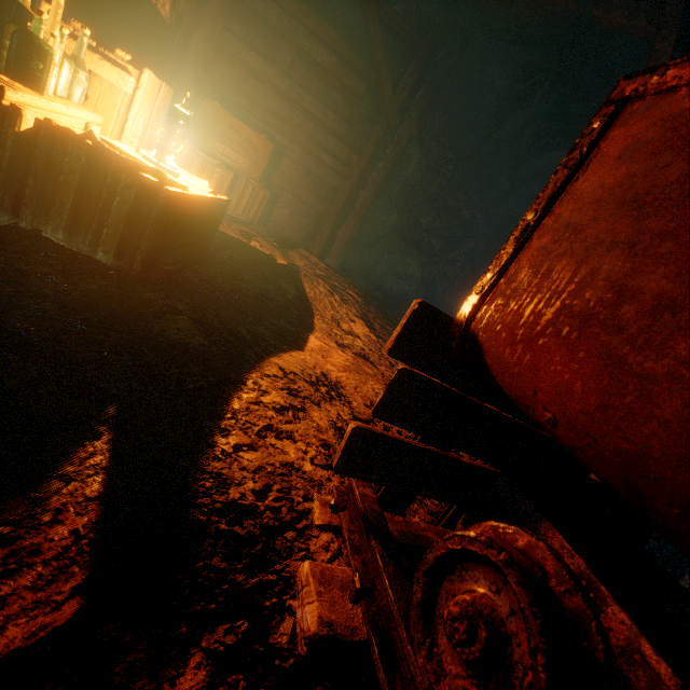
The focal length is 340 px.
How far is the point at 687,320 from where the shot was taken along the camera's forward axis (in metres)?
0.51

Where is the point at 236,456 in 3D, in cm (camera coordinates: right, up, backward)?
(-37, -38, -117)

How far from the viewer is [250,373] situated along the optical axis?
5.49 feet

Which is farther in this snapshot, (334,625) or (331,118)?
(331,118)

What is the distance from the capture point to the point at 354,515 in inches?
47.6

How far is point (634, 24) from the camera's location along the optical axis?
3.54 meters

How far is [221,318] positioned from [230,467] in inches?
47.0

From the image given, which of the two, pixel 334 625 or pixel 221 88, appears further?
pixel 221 88

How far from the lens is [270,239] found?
525cm

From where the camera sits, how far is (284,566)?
38.7 inches

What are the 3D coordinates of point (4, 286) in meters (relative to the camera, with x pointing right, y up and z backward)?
(-1.44, 0.25, -1.46)

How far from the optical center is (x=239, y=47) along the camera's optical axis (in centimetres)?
546

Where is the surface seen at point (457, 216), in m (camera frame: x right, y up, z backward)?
(2.57, 2.93, -7.86)

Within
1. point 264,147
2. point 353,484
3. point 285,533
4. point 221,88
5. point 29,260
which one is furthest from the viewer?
point 221,88

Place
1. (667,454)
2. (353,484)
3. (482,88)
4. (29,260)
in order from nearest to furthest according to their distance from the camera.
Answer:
(667,454) < (353,484) < (29,260) < (482,88)

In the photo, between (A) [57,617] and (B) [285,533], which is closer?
(A) [57,617]

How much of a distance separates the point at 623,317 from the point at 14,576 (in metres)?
1.26

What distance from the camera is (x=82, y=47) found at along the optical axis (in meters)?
2.00

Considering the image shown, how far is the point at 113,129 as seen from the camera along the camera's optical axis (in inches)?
96.1

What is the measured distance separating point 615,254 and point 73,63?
2.83 meters

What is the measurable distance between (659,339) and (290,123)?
695cm

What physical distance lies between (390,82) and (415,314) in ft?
21.3

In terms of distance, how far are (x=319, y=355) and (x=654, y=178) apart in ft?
7.54
